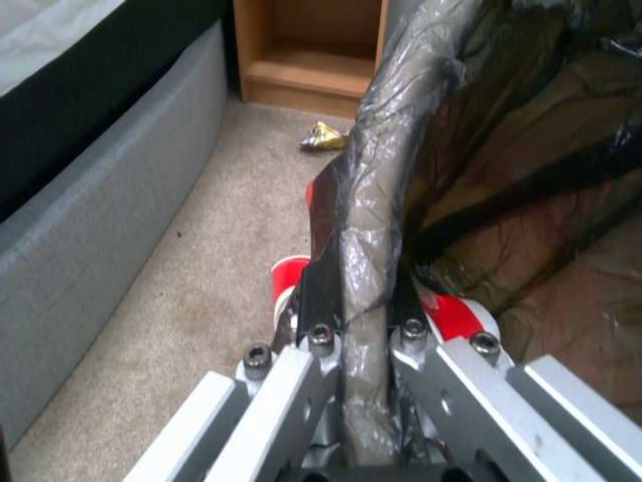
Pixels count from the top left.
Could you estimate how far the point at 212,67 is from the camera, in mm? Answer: 768 millimetres
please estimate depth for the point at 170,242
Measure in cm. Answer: 64.4 centimetres
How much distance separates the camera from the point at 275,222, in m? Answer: 0.694 metres
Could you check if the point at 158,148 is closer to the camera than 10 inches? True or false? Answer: False
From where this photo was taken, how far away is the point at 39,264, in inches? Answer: 15.4 inches
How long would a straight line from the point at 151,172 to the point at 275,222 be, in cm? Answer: 24.2 centimetres
